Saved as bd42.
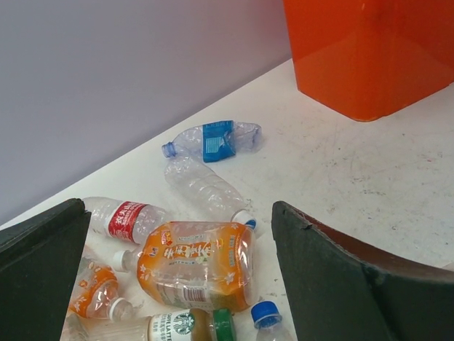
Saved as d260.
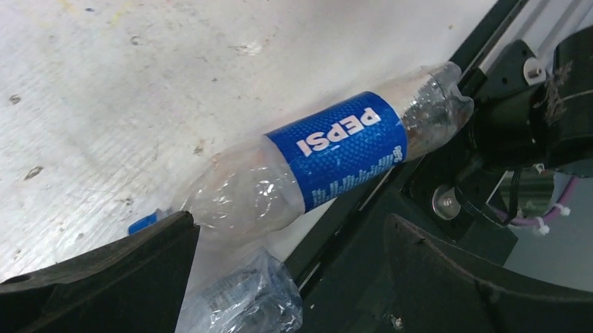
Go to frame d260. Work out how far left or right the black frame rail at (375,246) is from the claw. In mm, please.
It comes to 65 mm to the right.

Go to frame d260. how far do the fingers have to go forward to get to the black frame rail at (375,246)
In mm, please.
About 47 mm along the axis.

